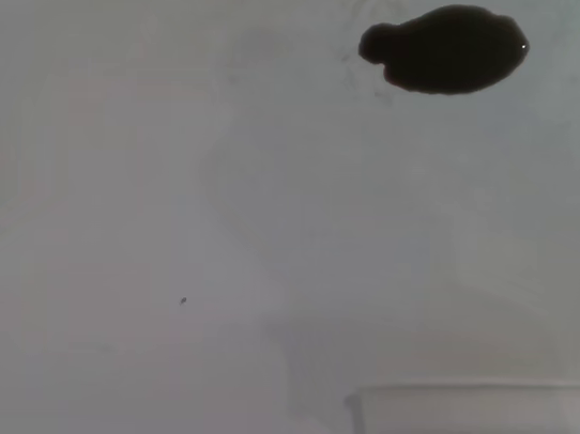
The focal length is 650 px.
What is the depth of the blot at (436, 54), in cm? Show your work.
Real span ≈ 6.6 cm
Edges: (384, 69), (522, 32)
Span in the image = √((522 − 384)² + (69 − 32)²) = 143 px
Depth = focal length × real span ÷ span in the image = 650 × 6.6 ÷ 143 = 30.0 cm
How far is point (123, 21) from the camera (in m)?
0.375
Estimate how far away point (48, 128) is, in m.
0.358
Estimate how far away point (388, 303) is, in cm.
27.3
